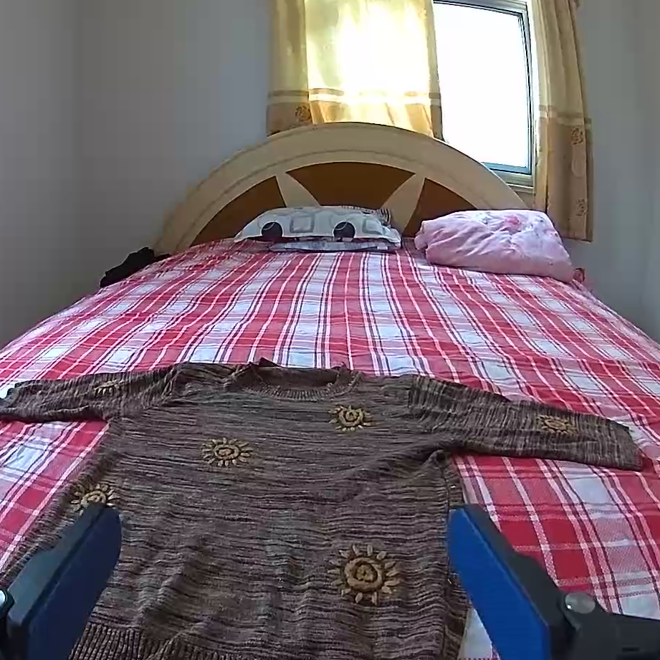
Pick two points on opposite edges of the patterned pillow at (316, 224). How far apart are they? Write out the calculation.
Physical size ≈ 53.7 cm
Edges: (250, 222), (392, 227)
Size in pixels = √((392 − 250)² + (227 − 222)²) = 142 px
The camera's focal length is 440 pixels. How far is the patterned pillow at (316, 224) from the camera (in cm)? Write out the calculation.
Distance = focal length × physical size ÷ size in pixels = 440 × 53.7 ÷ 142 = 166.4 cm
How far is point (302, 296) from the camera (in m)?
1.07
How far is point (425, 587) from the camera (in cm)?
30.3
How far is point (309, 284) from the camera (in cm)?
117.5
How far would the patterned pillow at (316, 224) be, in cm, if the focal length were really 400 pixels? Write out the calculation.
Distance = focal length × physical size ÷ size in pixels = 400 × 53.7 ÷ 142 = 151.3 cm
